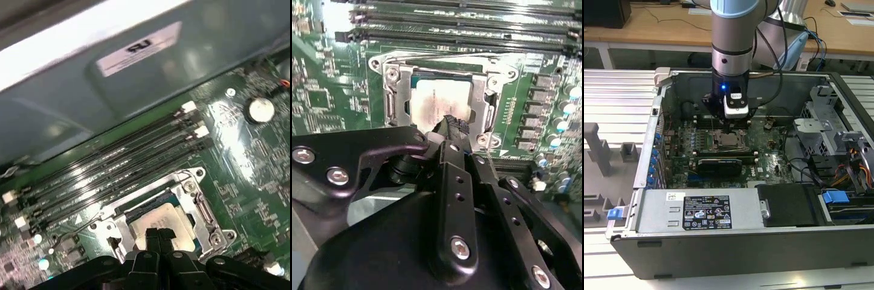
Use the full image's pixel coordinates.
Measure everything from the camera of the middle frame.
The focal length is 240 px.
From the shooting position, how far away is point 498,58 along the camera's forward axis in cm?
15.9

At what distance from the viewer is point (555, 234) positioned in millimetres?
95

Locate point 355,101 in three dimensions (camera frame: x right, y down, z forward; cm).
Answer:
(-6.1, -3.3, 17.9)

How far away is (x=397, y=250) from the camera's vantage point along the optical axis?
61 mm

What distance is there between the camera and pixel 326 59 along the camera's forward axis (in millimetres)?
163

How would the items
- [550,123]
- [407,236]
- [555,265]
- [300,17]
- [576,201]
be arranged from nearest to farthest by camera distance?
1. [407,236]
2. [555,265]
3. [300,17]
4. [550,123]
5. [576,201]

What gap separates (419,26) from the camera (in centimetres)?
14.9

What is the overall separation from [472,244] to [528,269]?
17mm

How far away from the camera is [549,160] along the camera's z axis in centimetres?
20.2

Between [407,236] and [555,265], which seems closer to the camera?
[407,236]

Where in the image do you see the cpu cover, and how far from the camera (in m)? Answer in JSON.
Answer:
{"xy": [389, 90], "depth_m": 0.169}

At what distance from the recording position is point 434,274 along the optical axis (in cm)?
6.0

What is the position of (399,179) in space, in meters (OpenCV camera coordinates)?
(-0.017, 0.015, 0.107)

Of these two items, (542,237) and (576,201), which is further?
(576,201)

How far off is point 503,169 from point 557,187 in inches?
2.08

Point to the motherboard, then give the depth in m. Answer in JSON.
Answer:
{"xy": [298, 90], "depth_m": 0.176}

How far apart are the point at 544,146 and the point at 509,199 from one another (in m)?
0.118

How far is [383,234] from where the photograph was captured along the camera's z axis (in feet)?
0.208
